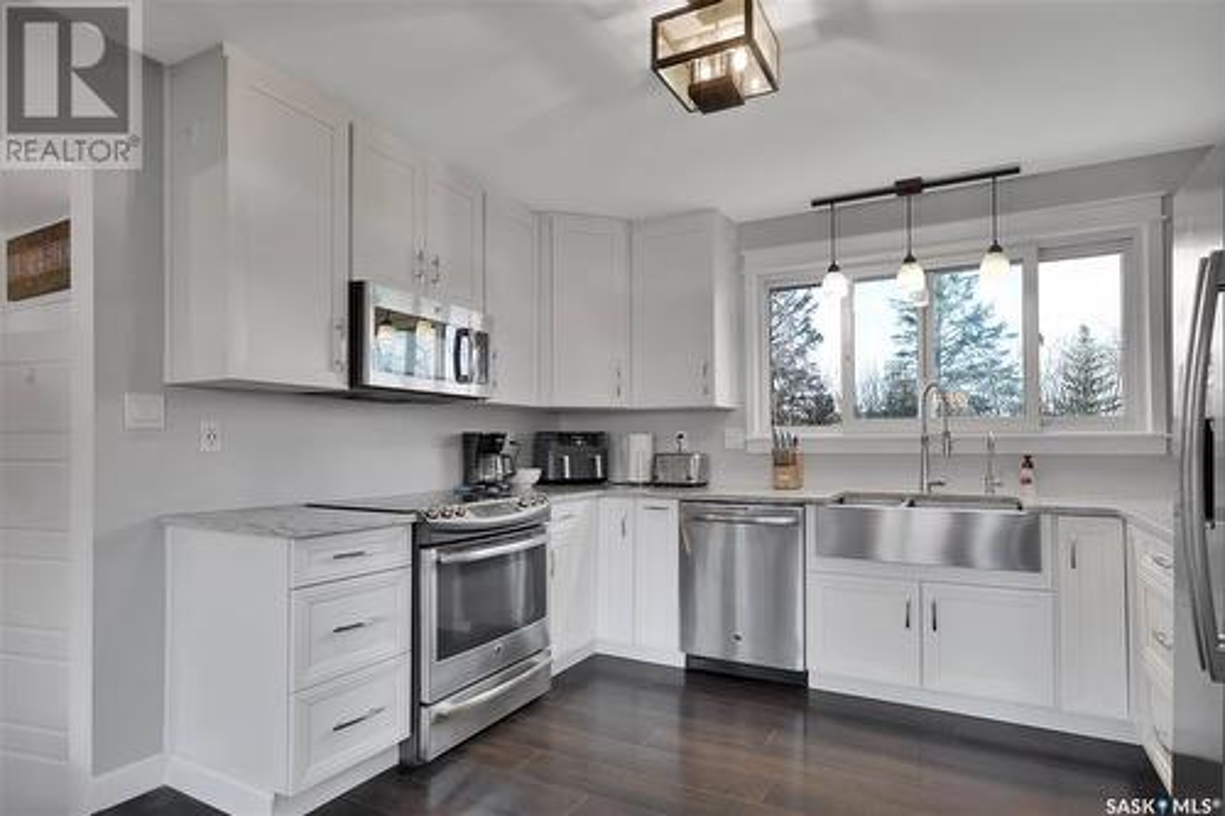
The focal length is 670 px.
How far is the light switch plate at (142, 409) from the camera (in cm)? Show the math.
Edges: (123, 411), (166, 411)
Physical size ≈ 14.0 cm
Apparent size = 166 − 123 = 43 px
Distance from the camera = focal length × physical size ÷ apparent size = 670 × 14.0 ÷ 43 = 218.1 cm
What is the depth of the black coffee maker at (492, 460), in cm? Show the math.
Edges: (489, 431), (489, 490)
Physical size ≈ 31.2 cm
Apparent size = 490 − 431 = 59 px
Distance from the camera = focal length × physical size ÷ apparent size = 670 × 31.2 ÷ 59 = 354.3 cm
